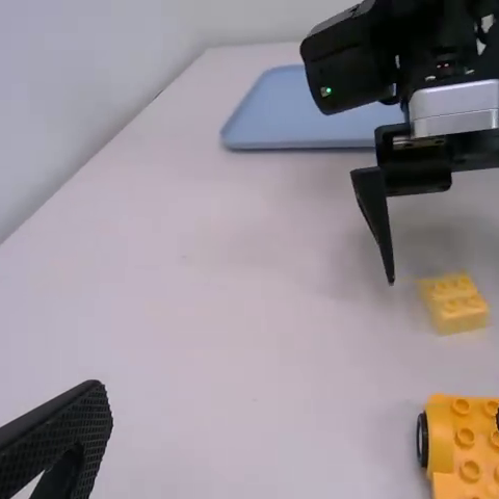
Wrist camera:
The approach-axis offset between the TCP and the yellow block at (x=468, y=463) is 0.061 m.
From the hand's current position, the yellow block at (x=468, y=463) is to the right.
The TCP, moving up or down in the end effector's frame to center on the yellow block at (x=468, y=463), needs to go 0.105 m down.
